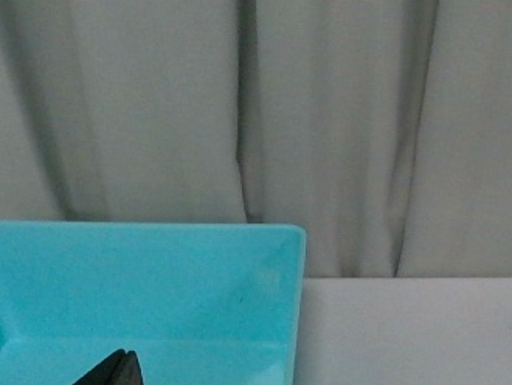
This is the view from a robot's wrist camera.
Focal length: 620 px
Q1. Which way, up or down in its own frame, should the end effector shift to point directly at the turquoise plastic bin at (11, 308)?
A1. down

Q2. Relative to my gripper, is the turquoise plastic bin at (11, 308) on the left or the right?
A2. left

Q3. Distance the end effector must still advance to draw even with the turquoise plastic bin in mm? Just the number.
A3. 290

